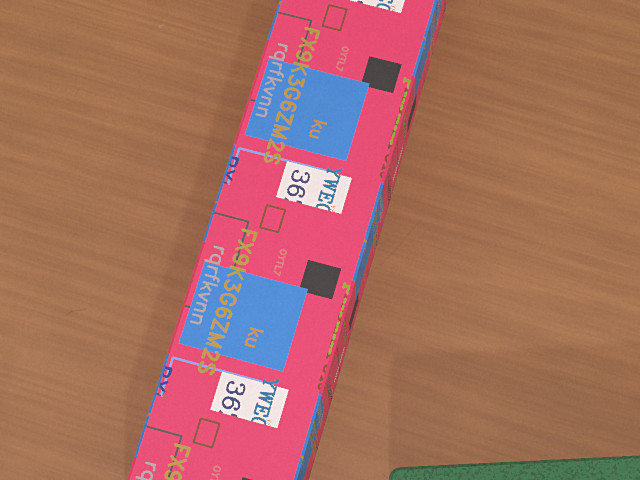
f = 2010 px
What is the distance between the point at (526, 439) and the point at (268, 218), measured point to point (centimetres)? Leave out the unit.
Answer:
9.9
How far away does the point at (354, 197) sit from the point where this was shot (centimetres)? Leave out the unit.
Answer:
56.7
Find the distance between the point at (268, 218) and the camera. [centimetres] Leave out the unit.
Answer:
56.6
